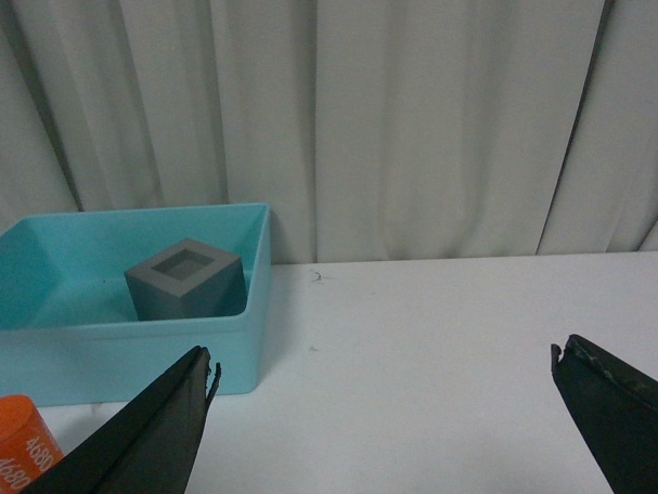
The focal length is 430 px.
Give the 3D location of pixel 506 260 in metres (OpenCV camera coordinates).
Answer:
(0.257, 0.020, 0.620)

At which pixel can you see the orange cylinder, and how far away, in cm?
(16, 454), 30.2 cm

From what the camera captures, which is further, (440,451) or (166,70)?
(166,70)

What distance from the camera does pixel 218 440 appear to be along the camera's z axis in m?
0.380

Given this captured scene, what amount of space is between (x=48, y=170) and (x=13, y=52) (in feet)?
0.443

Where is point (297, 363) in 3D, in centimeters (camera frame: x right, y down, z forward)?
(-3.3, 12.4, 45.8)

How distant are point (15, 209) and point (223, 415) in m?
0.413

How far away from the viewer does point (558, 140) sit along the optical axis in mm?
518

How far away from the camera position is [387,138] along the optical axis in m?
0.523

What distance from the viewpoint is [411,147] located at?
534mm

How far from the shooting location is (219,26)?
0.445m

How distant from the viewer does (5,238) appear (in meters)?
0.516

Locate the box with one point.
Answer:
(126, 345)

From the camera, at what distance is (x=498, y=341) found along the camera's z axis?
480 millimetres

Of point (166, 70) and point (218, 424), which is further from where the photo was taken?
point (166, 70)

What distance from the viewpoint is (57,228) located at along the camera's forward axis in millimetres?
565

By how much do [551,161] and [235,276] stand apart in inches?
16.17

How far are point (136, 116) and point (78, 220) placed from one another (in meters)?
0.160

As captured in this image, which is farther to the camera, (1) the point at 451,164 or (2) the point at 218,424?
(1) the point at 451,164
